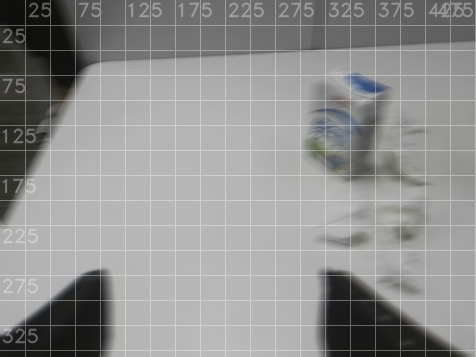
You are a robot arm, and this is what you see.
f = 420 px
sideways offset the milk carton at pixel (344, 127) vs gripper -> 14.6 cm right to line up with the milk carton at pixel (344, 127).
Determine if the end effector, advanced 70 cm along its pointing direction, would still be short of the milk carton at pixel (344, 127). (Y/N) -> N.
